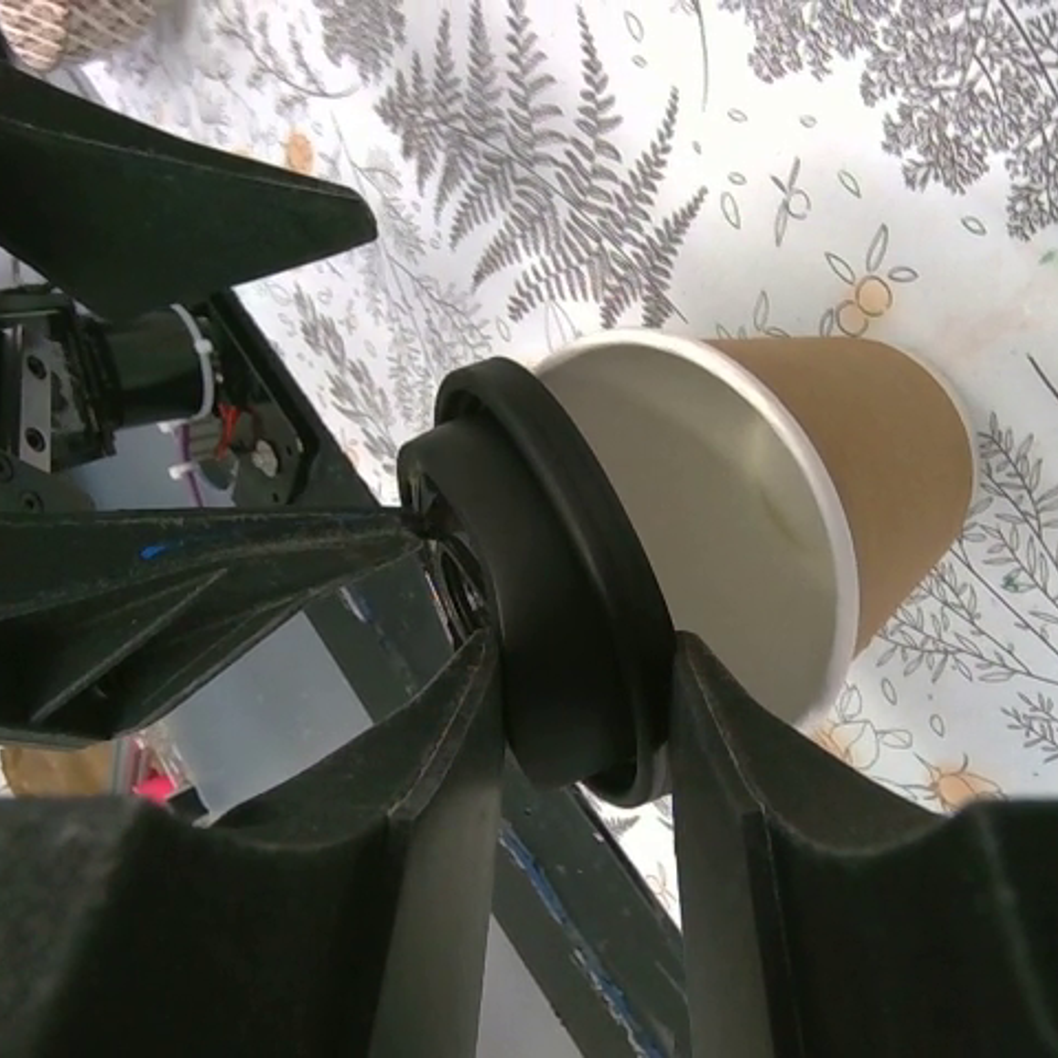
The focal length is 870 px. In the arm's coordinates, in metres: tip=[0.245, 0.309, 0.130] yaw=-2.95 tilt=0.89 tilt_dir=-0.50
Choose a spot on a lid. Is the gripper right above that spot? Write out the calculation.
Lid: at (543, 583)
Spot straight below the gripper: (895, 501)
Gap right in the picture ≈ 0.002 m
Gap up in the picture ≈ 0.017 m (measured in the arm's xy plane; from this camera angle, the point appears below the landing spot)
Picture right, in the arm's axes = (cos(yaw), sin(yaw)) = (cos(-2.95), sin(-2.95)) = (-0.982, -0.190)
Picture up, in the arm's axes = (-sin(yaw), cos(yaw)) = (0.190, -0.982)
Move = gap right * picture right + gap up * picture up = 0.002 * (-0.982, -0.190) + 0.017 * (0.190, -0.982) = (0.001, -0.017) m
Target = tip + move = (0.245, 0.309) + (0.001, -0.017) = (0.246, 0.292) m
Distance to move = sqrt(0.001^2 + (-0.017)^2) = 0.017 m
Lined up (within 0.02 m)? 0.017 < 0.02, so yes
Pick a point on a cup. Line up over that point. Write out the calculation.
Cup: at (862, 474)
Spot straight below the gripper: (895, 501)
Gap right in the picture ≈ 0.023 m (measured in the arm's xy plane; from this camera angle, the point appears left of the landing spot)
Gap up in the picture ≈ 0.026 m
Picture right, in the arm's axes = (cos(yaw), sin(yaw)) = (cos(-2.95), sin(-2.95)) = (-0.982, -0.190)
Picture up, in the arm's axes = (-sin(yaw), cos(yaw)) = (0.190, -0.982)
Move = gap right * picture right + gap up * picture up = 0.023 * (-0.982, -0.190) + 0.026 * (0.190, -0.982) = (-0.018, -0.030) m
Target = tip + move = (0.245, 0.309) + (-0.018, -0.030) = (0.227, 0.279) m
Distance to move = sqrt((-0.018)^2 + (-0.030)^2) = 0.035 m
Lined up before the move (within 0.02 m)? 0.035 >= 0.02, so no
